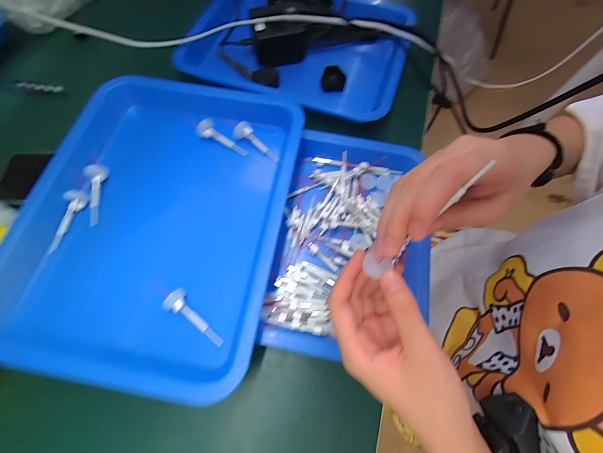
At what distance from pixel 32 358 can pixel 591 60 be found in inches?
41.16

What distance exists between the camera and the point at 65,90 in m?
0.425

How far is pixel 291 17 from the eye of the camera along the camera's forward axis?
415 millimetres

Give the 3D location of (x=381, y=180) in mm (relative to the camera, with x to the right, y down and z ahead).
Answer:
(107, -61, 370)

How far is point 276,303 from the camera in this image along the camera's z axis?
305mm

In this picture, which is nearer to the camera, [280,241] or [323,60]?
[280,241]

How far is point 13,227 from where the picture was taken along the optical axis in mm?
291

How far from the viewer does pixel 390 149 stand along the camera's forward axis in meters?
0.357

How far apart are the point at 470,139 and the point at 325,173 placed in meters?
0.207

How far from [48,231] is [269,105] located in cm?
28.0

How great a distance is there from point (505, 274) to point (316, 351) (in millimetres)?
230

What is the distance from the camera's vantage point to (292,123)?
1.151ft

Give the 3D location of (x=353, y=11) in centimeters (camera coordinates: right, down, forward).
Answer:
(9.7, -39.8, 51.7)

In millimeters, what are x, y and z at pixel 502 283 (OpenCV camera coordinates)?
(225, 64, 311)

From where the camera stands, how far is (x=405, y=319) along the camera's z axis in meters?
0.176

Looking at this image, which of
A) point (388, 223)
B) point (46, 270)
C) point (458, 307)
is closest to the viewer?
point (388, 223)

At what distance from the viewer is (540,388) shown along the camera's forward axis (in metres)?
0.224

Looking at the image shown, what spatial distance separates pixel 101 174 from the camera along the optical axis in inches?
12.62

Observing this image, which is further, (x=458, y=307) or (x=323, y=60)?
(x=323, y=60)

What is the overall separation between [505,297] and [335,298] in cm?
22.8

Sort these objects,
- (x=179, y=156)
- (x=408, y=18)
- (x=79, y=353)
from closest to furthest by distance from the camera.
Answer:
(x=79, y=353) < (x=179, y=156) < (x=408, y=18)

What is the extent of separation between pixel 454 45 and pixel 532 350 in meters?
1.242

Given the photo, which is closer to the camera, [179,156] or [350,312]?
[350,312]
